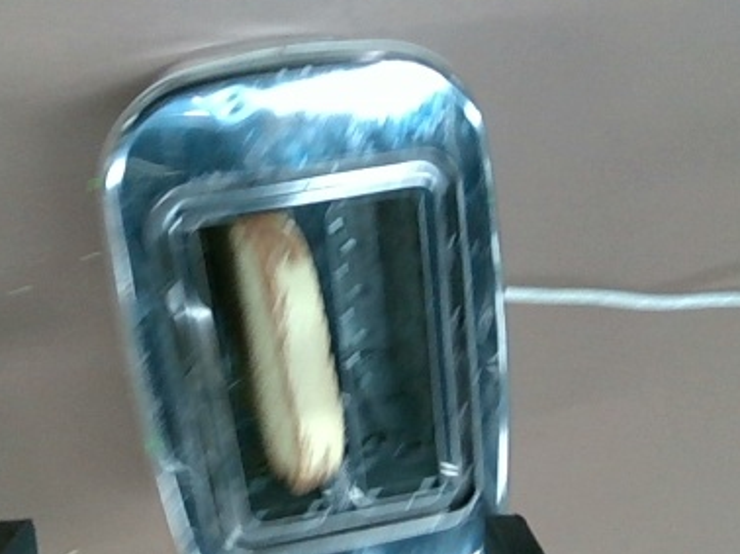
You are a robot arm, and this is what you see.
Is the surface at (425, 216) at a shallower depth than the surface at (625, 308)? Answer yes or no.
=> yes
how far is it the surface at (660, 100) to the surface at (686, 112)
(Unit: cm) Just the number.
=> 2.0
Could you check if the surface at (727, 414) is closer to the camera than 100cm? Answer yes or no.
=> yes
Which is closest to the camera between the surface at (558, 194) and the surface at (114, 265)?
=> surface at (114, 265)
Tell me how far into the scene the surface at (686, 112) sits, measured from the camera. (Unit: cm) Just the number.
=> 50.6
What's the camera's distance to the surface at (660, 100) in cm? Just the number.
=> 50.0
How far does the surface at (114, 265) sit from the surface at (625, 308) in cm? Just the number.
=> 37.8
